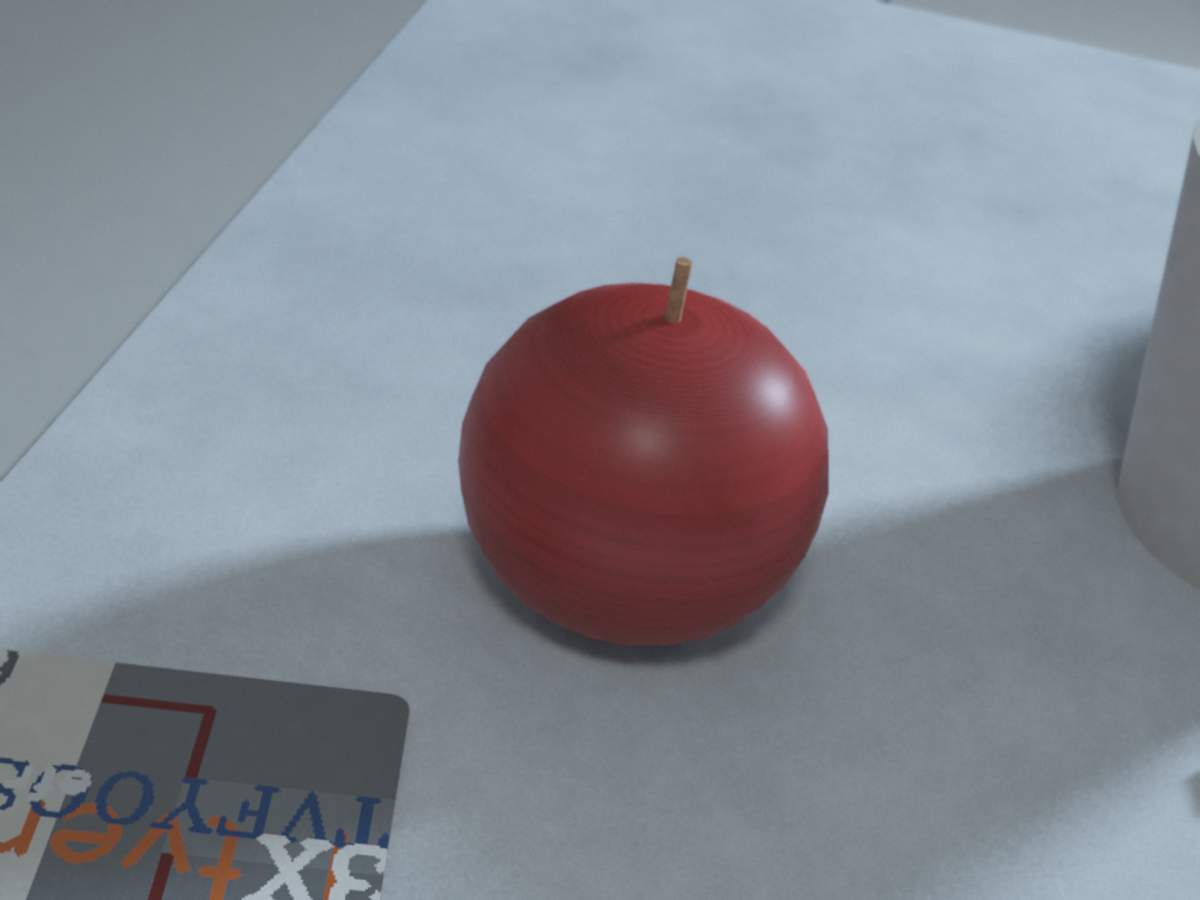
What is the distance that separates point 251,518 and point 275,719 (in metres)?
0.049

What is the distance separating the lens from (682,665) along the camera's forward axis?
259 mm

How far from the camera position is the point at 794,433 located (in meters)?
0.237

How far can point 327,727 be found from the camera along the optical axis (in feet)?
0.775

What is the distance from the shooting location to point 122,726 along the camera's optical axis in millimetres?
231

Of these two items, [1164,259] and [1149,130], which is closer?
[1164,259]

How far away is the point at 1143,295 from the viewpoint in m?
0.389

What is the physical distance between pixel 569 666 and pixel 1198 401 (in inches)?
4.80

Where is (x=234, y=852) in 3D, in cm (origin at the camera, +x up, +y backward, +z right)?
(-5.5, -21.6, -5.0)

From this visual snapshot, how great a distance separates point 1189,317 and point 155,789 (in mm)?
190

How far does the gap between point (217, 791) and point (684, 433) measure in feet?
0.276

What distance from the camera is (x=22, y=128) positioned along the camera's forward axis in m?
1.698

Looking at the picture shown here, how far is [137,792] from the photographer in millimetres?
222

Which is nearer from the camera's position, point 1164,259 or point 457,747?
point 457,747

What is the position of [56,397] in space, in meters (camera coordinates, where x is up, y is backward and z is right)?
(0.044, -1.327, -0.460)

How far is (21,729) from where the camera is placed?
22.8cm

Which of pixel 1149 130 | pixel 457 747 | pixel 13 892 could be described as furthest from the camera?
pixel 1149 130

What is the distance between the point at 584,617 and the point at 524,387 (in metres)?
0.036

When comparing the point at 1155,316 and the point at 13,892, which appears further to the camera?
the point at 1155,316

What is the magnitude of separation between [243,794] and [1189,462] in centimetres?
17.6

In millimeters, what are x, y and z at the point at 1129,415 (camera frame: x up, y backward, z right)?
(8, -343, 116)

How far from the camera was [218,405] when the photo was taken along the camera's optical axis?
0.979 ft

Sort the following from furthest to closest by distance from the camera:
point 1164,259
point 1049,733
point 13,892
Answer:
point 1164,259 → point 1049,733 → point 13,892
